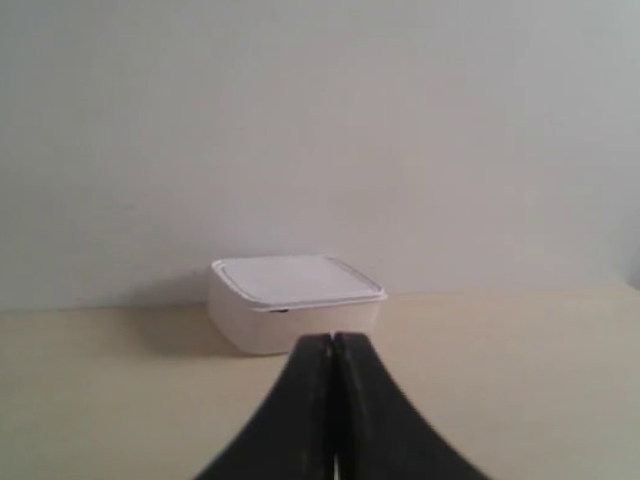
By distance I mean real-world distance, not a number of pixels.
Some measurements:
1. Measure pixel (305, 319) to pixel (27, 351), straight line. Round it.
27 centimeters.
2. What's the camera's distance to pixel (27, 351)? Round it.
58 centimeters.
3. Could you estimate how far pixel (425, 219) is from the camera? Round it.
84 centimeters.
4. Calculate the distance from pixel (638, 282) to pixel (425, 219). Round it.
53 centimeters.
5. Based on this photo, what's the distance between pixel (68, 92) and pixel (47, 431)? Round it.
31 centimeters.
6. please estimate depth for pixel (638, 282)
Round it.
111 centimeters.
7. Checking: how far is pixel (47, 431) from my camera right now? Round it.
47 centimeters.
